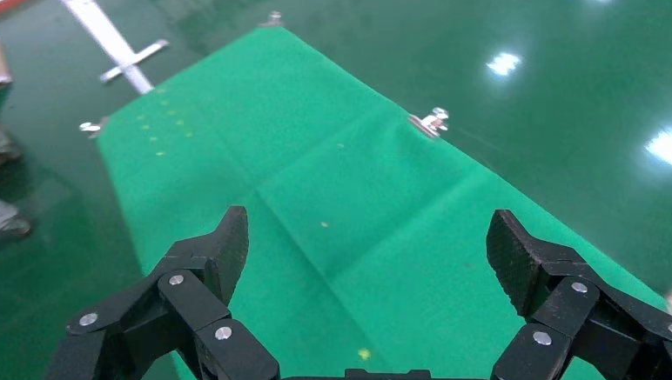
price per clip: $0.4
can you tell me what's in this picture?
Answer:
a black two-fingered gripper is open over a creased green cloth with metal clips at its edges, laid on a glossy green surface with white tape nearby.
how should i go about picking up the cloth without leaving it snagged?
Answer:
release the clips along its edges first, then lift it gently by a corner.
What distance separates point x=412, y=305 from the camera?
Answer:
51.9 cm
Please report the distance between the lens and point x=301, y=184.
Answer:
69.8 cm
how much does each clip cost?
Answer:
$0.4 per clip
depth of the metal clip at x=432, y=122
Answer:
68.8 cm
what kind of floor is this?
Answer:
it's a shiny dark green floor that reflects the lights.
